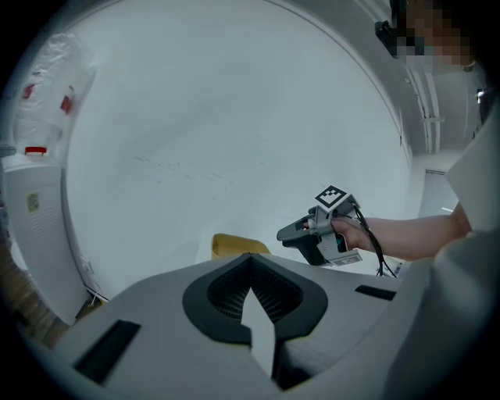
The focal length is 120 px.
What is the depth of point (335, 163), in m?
0.467
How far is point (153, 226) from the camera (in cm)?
32.6
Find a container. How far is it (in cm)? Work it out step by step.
Pixel: (235, 245)
Endpoints: (211, 246), (266, 246)
Size in the image = 266 − 211 = 55 px
Actual size ≈ 17.6 cm
Distance = focal length × actual size / size in the image = 120 × 17.6 / 55 = 38.4 cm
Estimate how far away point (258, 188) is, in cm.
39.5
